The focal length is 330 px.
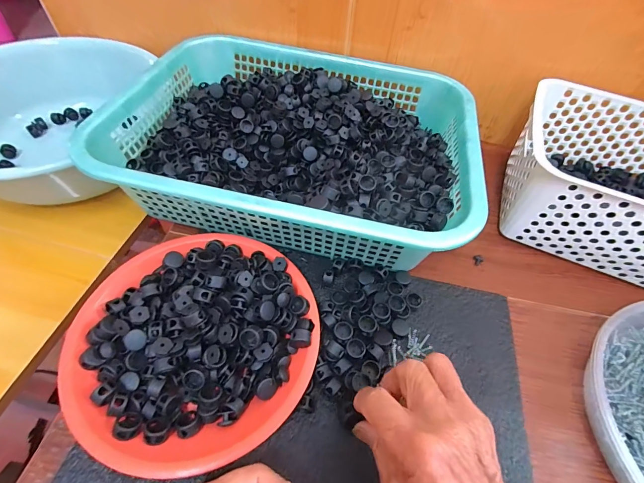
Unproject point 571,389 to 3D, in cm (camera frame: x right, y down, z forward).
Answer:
(23.1, 13.7, 30.3)

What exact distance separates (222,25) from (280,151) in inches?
8.69

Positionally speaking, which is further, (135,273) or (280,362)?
(135,273)

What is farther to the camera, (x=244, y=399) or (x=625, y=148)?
(x=625, y=148)

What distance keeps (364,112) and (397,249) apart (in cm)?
18.5

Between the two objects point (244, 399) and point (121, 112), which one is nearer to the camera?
point (244, 399)

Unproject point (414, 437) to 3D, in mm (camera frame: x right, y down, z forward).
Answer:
(50, 106, 177)

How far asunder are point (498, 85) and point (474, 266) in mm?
265

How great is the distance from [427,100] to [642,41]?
0.245 metres

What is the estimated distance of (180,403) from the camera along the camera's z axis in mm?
253

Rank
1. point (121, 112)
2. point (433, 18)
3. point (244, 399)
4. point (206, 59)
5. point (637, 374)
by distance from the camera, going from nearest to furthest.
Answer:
point (244, 399) < point (637, 374) < point (121, 112) < point (433, 18) < point (206, 59)

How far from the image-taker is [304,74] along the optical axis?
40.9 centimetres

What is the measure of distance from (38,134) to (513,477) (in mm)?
726

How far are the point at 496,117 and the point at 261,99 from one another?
34.6 centimetres

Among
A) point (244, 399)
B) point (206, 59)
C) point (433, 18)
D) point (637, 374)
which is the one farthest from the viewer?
point (206, 59)

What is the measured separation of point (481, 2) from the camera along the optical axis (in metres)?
0.391

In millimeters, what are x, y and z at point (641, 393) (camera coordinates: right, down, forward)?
(286, 136, 293)

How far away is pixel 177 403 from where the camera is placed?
0.251 m

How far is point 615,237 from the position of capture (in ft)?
1.082

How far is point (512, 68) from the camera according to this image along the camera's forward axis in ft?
1.430

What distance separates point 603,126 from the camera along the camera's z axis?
1.405ft

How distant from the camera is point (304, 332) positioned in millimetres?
267

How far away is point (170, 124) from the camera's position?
0.377m
